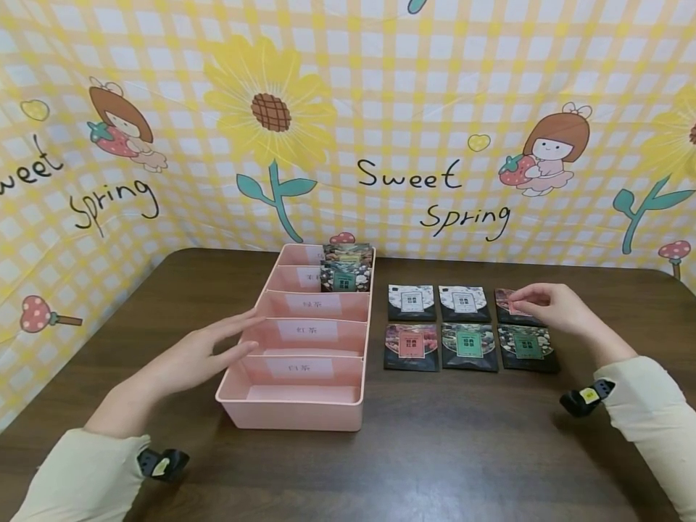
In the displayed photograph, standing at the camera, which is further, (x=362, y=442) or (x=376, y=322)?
(x=376, y=322)

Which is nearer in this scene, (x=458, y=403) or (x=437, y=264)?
(x=458, y=403)

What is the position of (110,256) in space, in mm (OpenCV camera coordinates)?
(-386, -8, 635)

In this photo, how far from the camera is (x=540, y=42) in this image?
391 mm

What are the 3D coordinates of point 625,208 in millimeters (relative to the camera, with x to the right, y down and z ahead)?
(477, -100, 556)

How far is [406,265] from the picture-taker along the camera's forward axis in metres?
0.704

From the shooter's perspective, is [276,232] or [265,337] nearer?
[265,337]

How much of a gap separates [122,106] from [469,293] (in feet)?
1.984

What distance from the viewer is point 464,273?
668 mm

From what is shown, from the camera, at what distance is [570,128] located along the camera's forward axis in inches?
18.16

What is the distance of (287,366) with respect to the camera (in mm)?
449

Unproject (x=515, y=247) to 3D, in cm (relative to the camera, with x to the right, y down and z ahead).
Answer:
(31.8, -2.9, 64.0)

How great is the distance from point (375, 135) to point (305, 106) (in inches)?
3.97

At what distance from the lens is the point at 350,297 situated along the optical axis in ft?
1.753

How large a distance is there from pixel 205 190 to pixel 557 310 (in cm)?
56.5

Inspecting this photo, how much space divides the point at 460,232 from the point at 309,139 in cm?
30.9

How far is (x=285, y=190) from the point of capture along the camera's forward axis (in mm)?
612

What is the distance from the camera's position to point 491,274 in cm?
66.3

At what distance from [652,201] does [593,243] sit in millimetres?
117

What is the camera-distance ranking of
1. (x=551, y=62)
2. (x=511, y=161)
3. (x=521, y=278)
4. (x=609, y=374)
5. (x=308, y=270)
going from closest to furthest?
(x=609, y=374), (x=551, y=62), (x=511, y=161), (x=308, y=270), (x=521, y=278)

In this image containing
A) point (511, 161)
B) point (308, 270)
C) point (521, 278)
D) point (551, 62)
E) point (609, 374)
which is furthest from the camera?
point (521, 278)

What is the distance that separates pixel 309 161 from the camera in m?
0.551

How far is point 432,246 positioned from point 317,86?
35.4 cm
